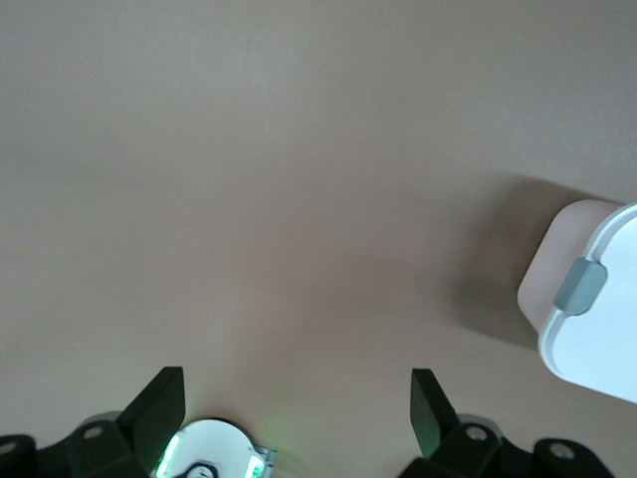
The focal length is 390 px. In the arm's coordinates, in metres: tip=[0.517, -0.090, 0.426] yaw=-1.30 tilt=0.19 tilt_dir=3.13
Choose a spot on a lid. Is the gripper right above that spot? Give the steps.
Lid: pixel (589, 333)
Spot straight below the gripper: (329, 208)
Gap right in the image: about 0.310 m
Gap up in the image: about -0.124 m
Image right, in the arm's axes = (cos(yaw), sin(yaw)) = (cos(-1.30), sin(-1.30)) = (0.267, -0.964)
Image up, in the arm's axes = (-sin(yaw), cos(yaw)) = (0.964, 0.267)
Move = gap right * image right + gap up * image up = 0.310 * (0.267, -0.964) + (-0.124) * (0.964, 0.267) = (-0.037, -0.332) m
Target = tip + move = (0.517, -0.090) + (-0.037, -0.332) = (0.480, -0.422) m
Length of the move = sqrt((-0.037)^2 + (-0.332)^2) = 0.334 m
Lined up (within 0.02 m)? 0.334 >= 0.02, so no
